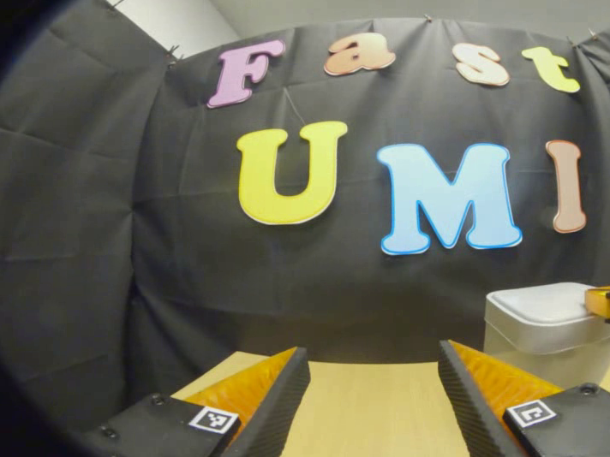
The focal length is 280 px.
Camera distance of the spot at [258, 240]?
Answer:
86.0 centimeters.
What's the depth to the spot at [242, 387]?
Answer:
10.5 centimeters.
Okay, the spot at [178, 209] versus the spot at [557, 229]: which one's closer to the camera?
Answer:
The spot at [557, 229].
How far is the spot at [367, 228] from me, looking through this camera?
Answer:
77.1 centimeters.
